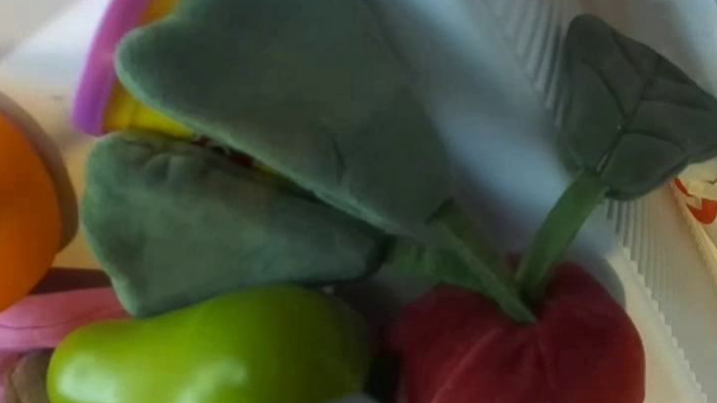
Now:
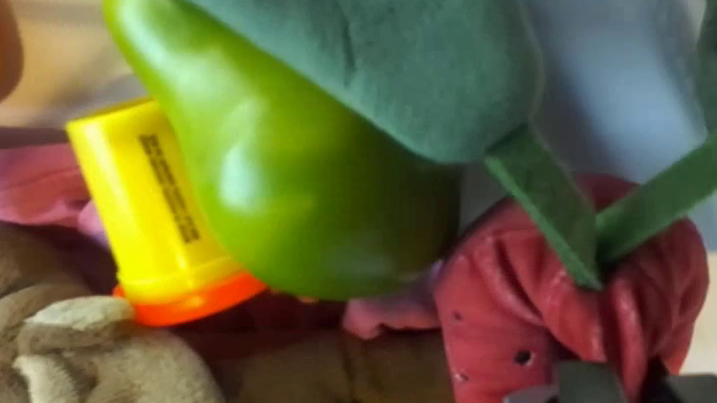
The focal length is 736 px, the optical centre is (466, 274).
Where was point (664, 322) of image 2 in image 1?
moved
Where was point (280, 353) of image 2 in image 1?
out of view
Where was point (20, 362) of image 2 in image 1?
out of view
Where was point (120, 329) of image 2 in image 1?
out of view
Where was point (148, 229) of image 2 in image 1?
hidden
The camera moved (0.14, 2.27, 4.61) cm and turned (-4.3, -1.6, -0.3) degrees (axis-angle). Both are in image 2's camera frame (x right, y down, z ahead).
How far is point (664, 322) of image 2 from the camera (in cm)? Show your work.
In image 1: it moved, so can't triangulate
Depth ≈ 14.2 cm
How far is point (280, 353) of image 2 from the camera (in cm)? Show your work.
In image 1: out of view, so can't triangulate
Depth ≈ 21.8 cm
